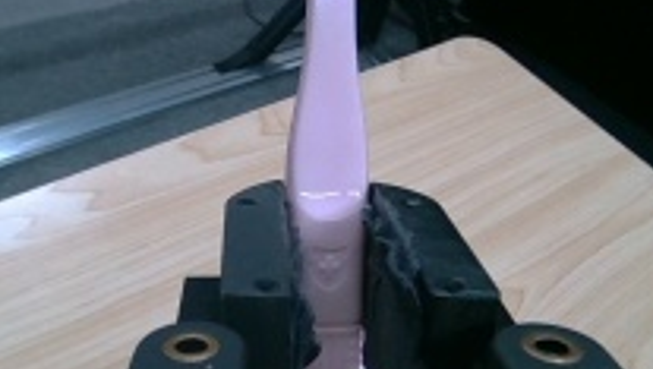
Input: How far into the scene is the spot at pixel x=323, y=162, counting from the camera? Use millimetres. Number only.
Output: 100
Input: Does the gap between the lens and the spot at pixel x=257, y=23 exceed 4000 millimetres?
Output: No.
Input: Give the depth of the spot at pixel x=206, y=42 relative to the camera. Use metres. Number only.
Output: 1.516
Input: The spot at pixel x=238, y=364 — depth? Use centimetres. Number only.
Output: 6.8
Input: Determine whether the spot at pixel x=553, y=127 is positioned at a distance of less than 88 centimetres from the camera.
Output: Yes.
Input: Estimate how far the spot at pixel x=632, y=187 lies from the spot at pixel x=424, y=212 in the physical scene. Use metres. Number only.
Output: 0.425
